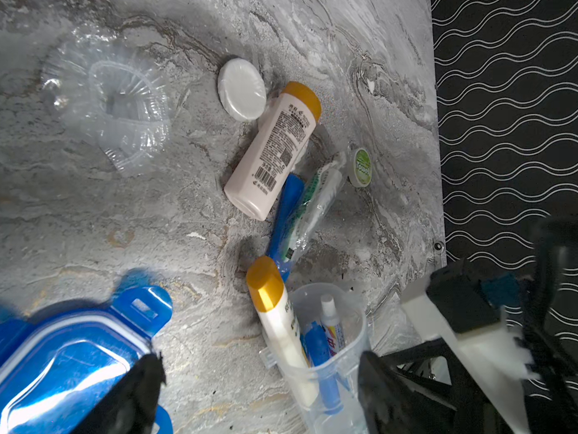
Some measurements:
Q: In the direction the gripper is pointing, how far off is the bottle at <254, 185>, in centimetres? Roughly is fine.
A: approx. 14 centimetres
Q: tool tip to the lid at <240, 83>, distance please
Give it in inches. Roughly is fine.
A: approx. 8 inches
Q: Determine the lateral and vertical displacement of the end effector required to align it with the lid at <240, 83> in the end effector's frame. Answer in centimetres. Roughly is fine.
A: left by 2 centimetres, up by 7 centimetres
